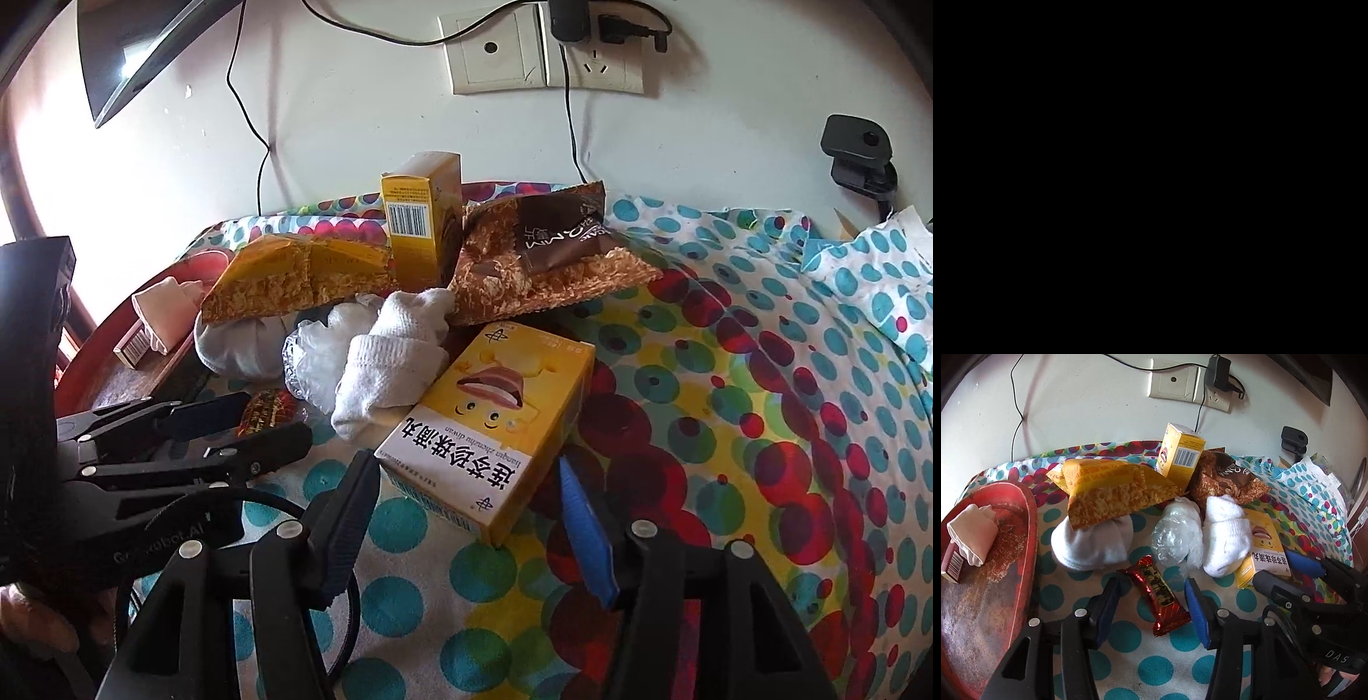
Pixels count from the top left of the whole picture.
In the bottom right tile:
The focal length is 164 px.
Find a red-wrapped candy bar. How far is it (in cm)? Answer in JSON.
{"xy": [1157, 593], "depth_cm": 10.9}
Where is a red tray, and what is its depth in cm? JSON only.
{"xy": [1029, 514], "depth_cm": 11.6}
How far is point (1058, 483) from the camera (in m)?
0.143
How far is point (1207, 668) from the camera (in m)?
0.089
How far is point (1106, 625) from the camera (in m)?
0.077
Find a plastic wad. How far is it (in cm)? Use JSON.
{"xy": [1176, 535], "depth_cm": 11.8}
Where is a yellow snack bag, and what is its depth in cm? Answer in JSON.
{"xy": [1114, 492], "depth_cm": 11.2}
